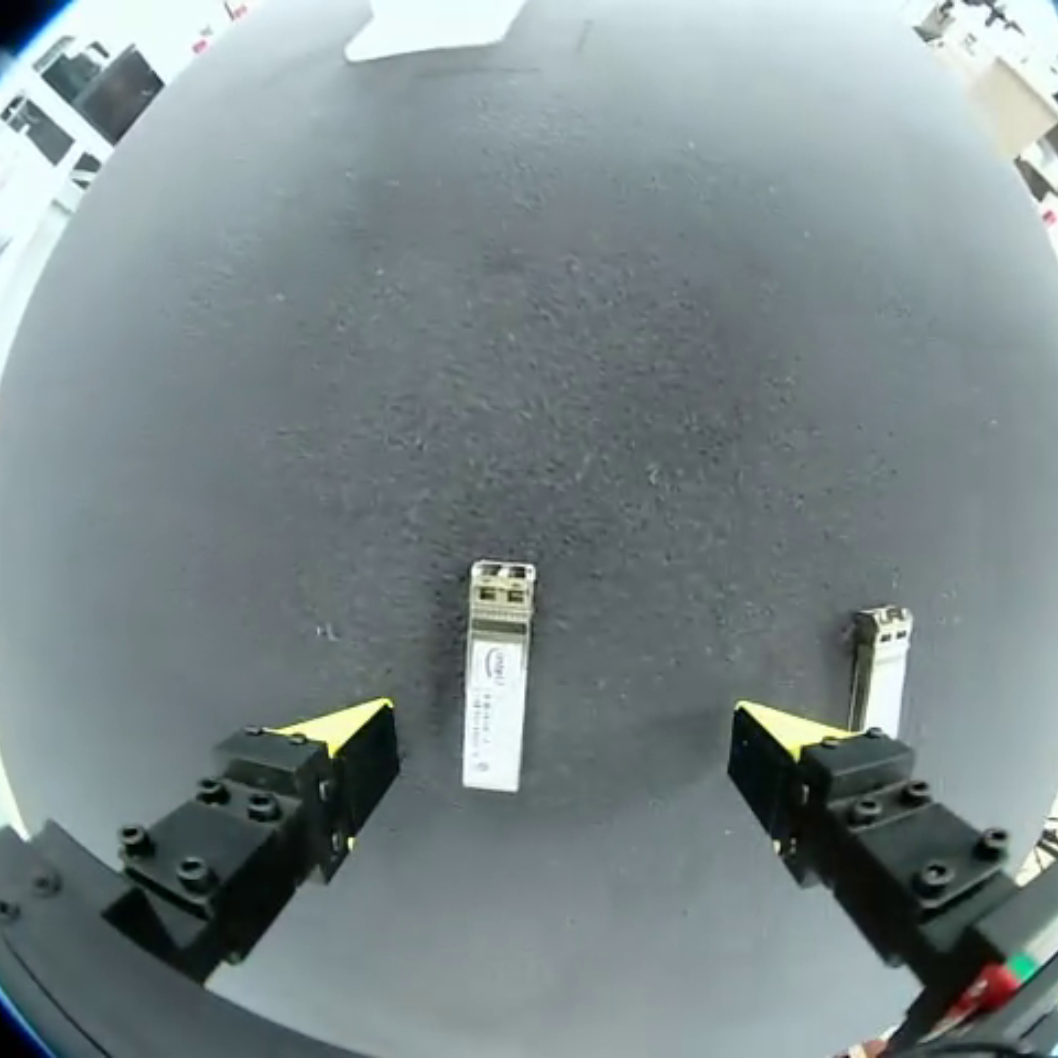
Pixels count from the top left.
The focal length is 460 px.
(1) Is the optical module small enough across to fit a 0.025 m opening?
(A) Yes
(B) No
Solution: (A) Yes
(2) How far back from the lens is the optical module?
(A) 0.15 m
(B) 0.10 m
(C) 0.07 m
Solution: (B) 0.10 m
